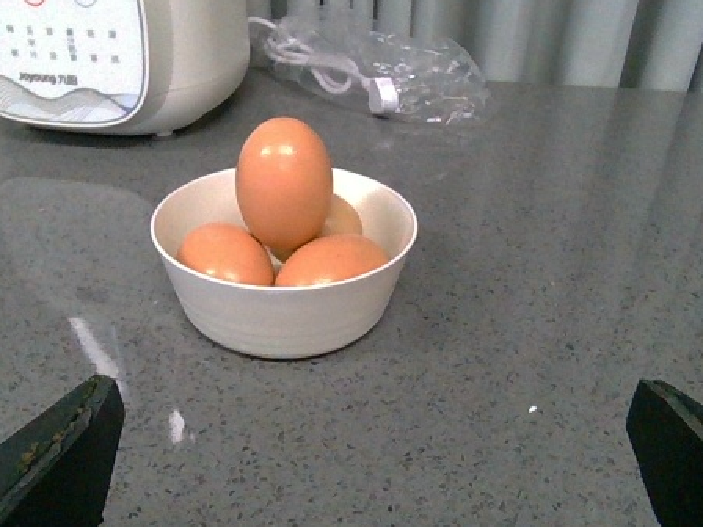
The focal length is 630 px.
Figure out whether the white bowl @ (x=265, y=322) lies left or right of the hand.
left
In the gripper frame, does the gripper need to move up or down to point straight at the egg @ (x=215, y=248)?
down
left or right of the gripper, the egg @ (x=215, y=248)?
left
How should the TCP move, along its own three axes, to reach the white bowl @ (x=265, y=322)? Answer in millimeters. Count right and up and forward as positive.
-27, -78, 126
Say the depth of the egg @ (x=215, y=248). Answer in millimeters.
270
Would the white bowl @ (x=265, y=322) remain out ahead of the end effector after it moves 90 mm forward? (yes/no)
yes
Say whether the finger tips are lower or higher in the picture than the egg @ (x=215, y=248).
lower
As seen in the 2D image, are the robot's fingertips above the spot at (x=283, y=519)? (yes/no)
yes
